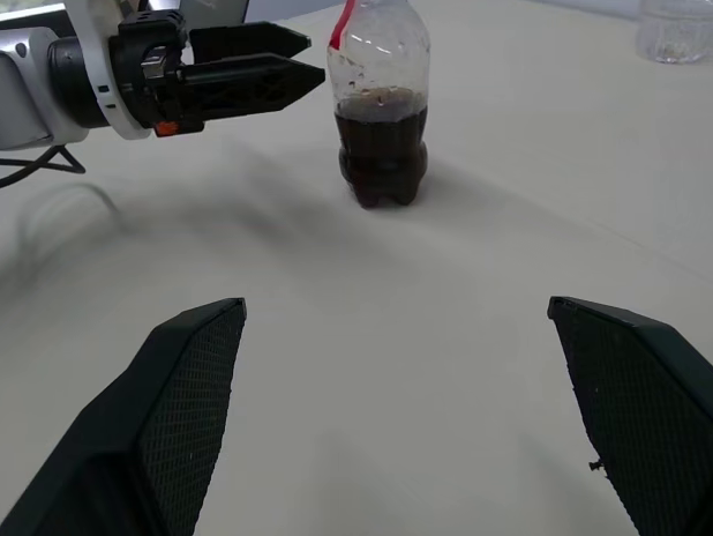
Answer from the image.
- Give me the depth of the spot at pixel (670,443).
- It's about 66 millimetres away.
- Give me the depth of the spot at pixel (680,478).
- It's about 64 millimetres away.
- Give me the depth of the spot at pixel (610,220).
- It's about 297 millimetres away.
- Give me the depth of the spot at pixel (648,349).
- It's about 71 millimetres away.
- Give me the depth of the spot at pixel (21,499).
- It's about 51 millimetres away.
